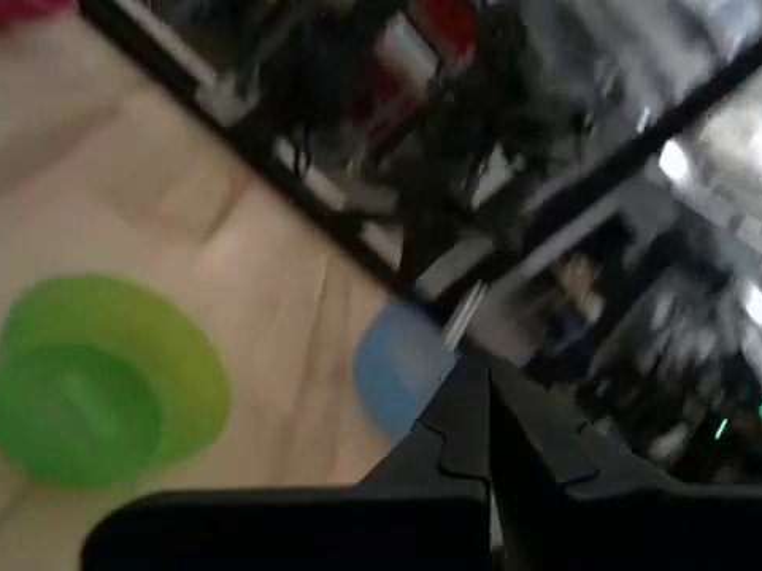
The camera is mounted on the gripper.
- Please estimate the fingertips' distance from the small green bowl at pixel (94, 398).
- 27.1 cm from the fingertips.
